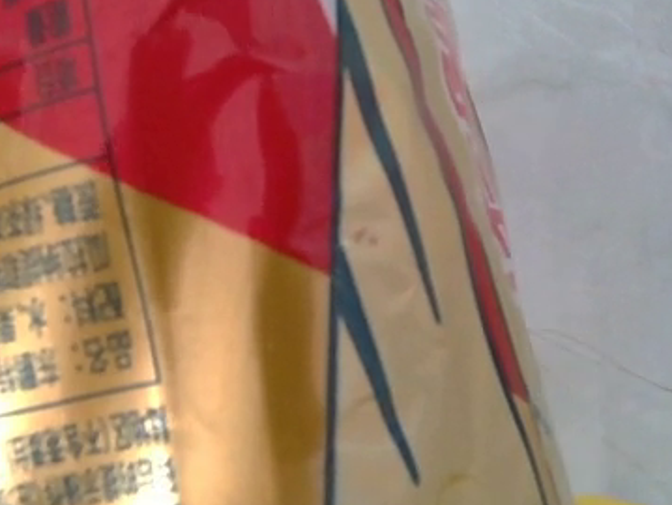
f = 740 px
> Quick check: how far is the surface at (x=115, y=330) from the surface at (x=609, y=75), in centimeters? No need to be exact. Tell me briefly.
Somewhere around 15 cm.
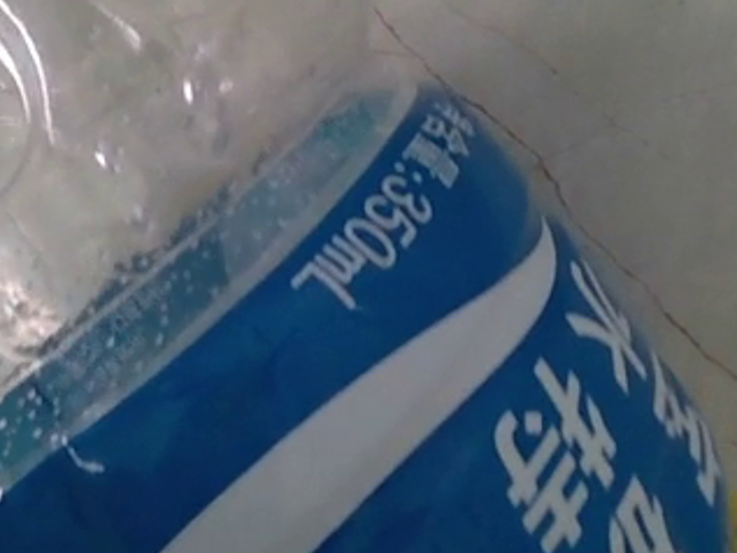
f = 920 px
> Quick check: how far is the surface at (x=282, y=1) from the surface at (x=594, y=91), in centimeters? No need to be exact. Tell me briefly.
Somewhere around 4 cm.
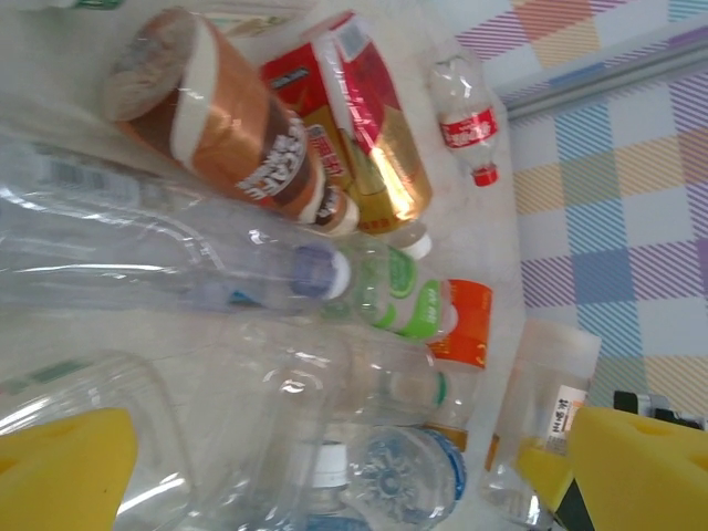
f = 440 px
> Quick check: how far is the surface at (x=120, y=456) from the surface at (x=189, y=87), in centimeters? No need to be exact. Tell me briefly.
Somewhere around 13 cm.
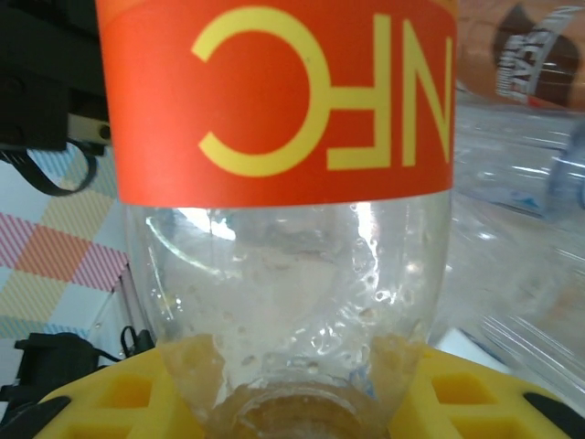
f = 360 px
> Quick check: how far is the surface at (x=34, y=328) from the surface at (x=122, y=129), in centimeters? No need to be exact. Tell me briefly.
Somewhere around 73 cm.
